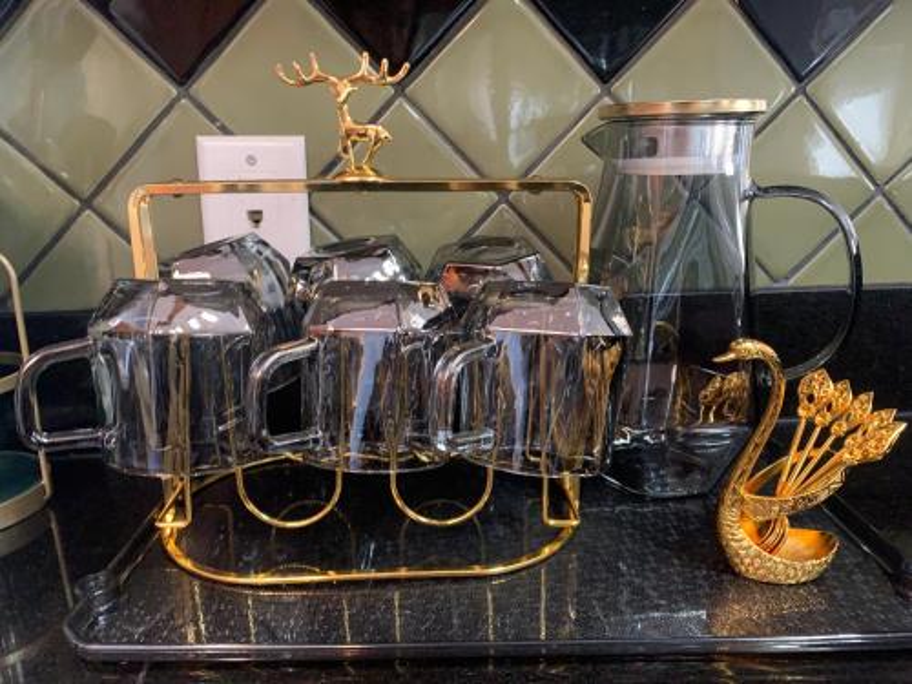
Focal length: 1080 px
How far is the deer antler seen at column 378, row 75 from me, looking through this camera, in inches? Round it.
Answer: About 23 in
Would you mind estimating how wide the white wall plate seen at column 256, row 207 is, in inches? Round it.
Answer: About 3 in
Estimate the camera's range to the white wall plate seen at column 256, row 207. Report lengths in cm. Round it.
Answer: About 72 cm
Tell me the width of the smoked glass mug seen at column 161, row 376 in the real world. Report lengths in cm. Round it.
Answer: About 11 cm
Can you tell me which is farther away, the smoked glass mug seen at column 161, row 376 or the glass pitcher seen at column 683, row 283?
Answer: The glass pitcher
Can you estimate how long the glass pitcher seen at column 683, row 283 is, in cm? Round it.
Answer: About 23 cm
